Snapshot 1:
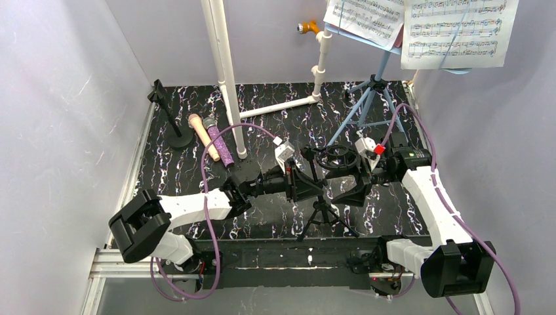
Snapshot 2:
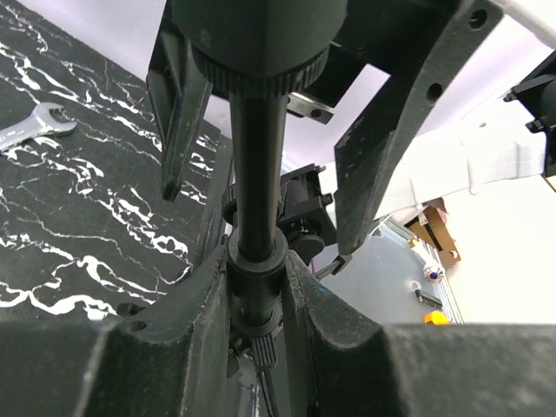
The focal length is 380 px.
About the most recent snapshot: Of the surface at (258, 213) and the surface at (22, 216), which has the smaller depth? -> surface at (258, 213)
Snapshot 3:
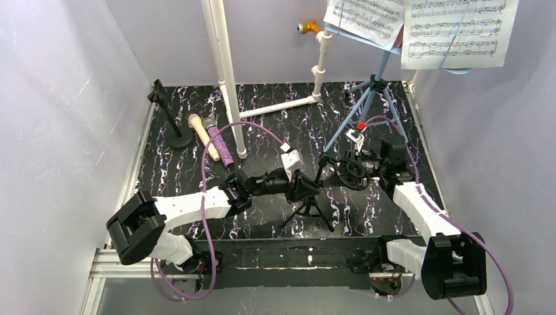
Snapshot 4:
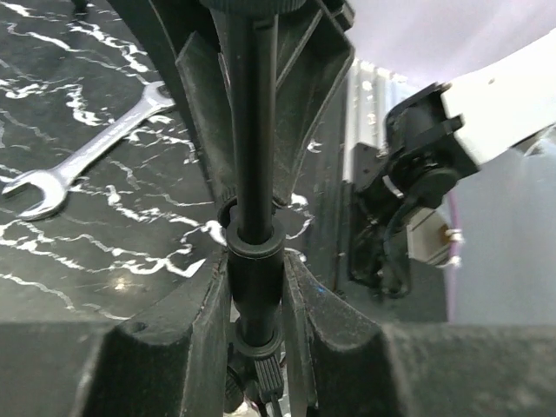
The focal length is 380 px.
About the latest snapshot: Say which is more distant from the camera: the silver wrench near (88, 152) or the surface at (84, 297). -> silver wrench near (88, 152)
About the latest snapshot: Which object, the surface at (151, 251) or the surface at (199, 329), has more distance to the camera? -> surface at (151, 251)
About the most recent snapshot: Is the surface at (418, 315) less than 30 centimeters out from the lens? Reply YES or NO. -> NO
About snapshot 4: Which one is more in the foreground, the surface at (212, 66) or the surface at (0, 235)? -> surface at (212, 66)
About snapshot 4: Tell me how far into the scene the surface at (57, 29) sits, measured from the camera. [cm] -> 44.6
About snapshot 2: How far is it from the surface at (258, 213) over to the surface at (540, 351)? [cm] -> 7.6
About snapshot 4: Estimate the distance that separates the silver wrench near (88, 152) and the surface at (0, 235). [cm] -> 10.9
